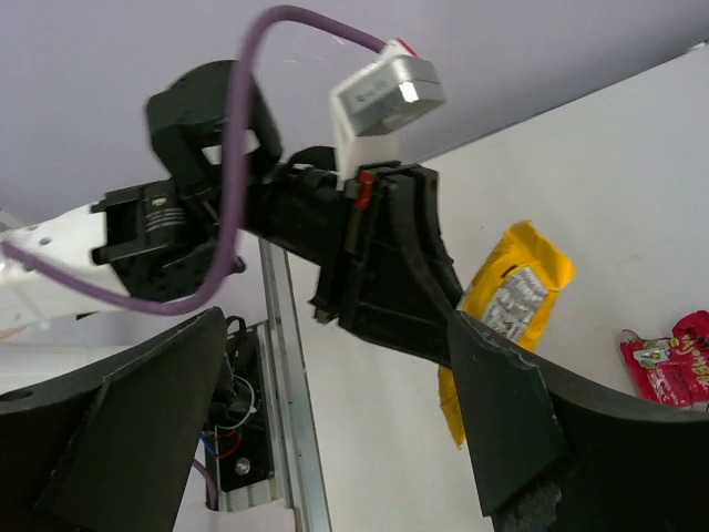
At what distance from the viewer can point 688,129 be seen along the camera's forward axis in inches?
21.38

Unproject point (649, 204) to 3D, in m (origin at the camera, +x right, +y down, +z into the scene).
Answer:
(0.354, -0.082, 0.515)

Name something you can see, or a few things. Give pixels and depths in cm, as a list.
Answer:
- yellow packet [515, 283]: 21.3 cm

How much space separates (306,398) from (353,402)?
0.07m

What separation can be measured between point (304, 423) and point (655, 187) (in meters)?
0.52

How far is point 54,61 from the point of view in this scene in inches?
18.87

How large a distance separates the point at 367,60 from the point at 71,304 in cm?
44.8

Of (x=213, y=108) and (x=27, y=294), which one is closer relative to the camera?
(x=213, y=108)

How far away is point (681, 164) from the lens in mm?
524

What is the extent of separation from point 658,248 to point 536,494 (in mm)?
519

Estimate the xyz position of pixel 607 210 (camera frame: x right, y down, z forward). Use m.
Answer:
(0.311, -0.077, 0.530)

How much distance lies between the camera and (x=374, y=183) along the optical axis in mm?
235

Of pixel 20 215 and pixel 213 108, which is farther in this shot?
pixel 20 215

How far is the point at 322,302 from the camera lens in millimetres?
263

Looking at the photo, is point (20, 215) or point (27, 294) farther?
point (20, 215)

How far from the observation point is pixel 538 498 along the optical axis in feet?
0.26

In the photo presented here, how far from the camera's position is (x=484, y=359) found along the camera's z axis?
0.361 feet

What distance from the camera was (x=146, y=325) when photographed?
2.270ft
